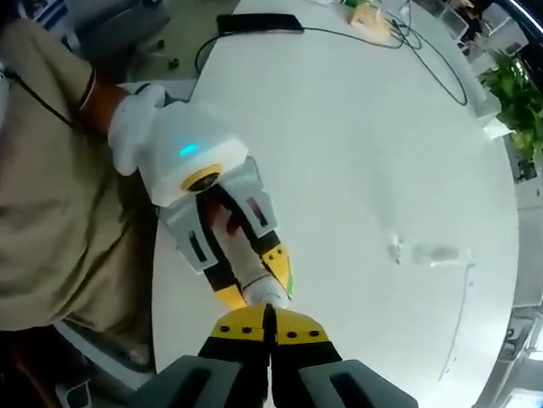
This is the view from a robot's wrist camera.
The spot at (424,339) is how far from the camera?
0.249 meters.
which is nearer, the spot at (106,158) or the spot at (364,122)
The spot at (106,158).
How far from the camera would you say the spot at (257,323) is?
0.082 meters.
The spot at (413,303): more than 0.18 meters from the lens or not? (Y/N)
Y.
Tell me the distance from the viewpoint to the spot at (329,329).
0.227 meters.
